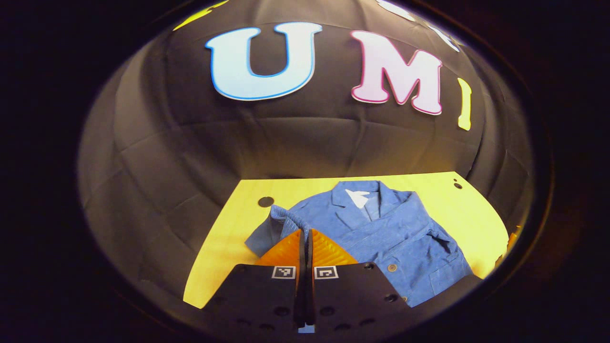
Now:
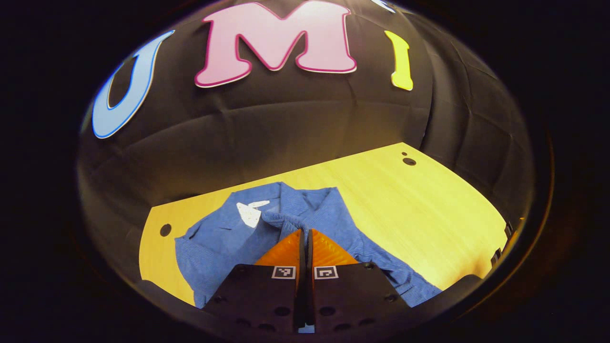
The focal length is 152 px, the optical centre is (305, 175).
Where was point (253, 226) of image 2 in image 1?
[361, 207]
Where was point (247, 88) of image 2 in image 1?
[381, 110]
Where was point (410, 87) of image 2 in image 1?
[468, 128]
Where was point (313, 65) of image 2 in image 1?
[419, 106]
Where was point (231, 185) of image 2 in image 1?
[334, 176]
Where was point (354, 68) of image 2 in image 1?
[440, 112]
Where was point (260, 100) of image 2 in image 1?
[386, 121]
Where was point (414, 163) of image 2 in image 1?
[461, 187]
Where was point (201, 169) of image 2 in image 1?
[322, 157]
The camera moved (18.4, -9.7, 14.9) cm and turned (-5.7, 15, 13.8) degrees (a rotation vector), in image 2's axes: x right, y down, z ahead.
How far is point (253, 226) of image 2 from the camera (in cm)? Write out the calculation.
In image 1: (361, 207)
Lens distortion: too large to triangulate
Estimated depth ≈ 31.2 cm
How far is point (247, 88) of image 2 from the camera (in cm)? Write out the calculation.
In image 1: (381, 110)
Lens distortion: too large to triangulate
Estimated depth ≈ 25.0 cm
